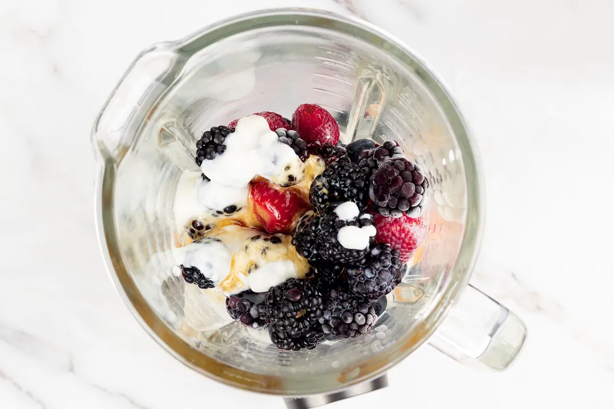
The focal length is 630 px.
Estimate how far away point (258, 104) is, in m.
0.319
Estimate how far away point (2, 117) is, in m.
0.373
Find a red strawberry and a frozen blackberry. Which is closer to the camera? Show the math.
Red strawberry: at (276, 205), depth: about 28.4 cm
Frozen blackberry: at (327, 239), depth: about 25.0 cm
Compare the depths: 25.0 < 28.4
Closer to the camera: frozen blackberry
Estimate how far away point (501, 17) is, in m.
0.377
